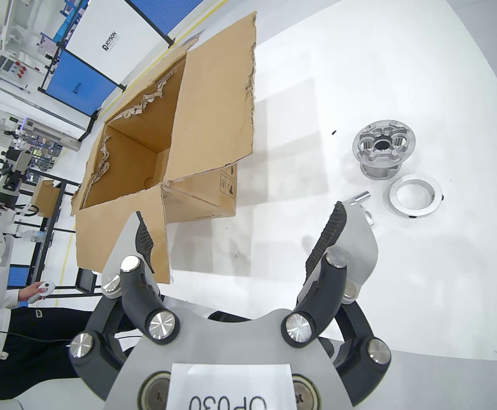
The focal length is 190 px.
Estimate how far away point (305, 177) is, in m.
0.290
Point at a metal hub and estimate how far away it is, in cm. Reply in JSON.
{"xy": [384, 150], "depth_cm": 18.9}
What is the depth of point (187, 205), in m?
0.297
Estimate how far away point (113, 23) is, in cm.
236.3
